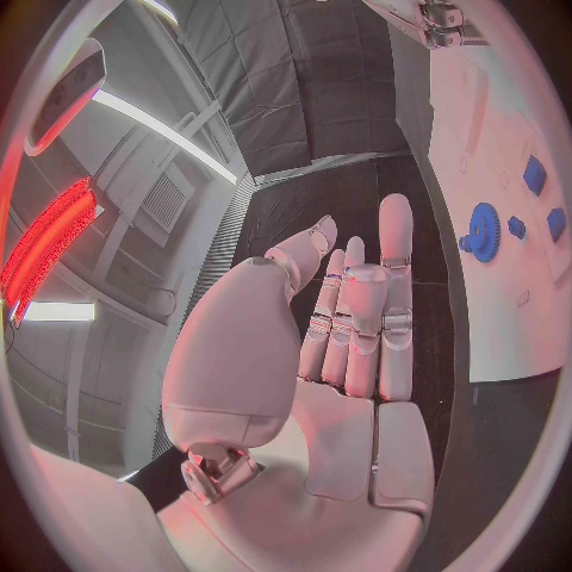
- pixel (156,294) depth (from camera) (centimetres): 127.0
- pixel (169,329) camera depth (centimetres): 109.7
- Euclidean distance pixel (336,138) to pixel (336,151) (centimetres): 9.3
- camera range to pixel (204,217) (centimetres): 152.9
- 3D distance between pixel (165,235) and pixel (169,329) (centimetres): 77.7
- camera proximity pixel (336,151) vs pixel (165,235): pixel (336,151)
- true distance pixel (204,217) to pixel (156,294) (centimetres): 80.4
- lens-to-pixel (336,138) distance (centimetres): 100.5
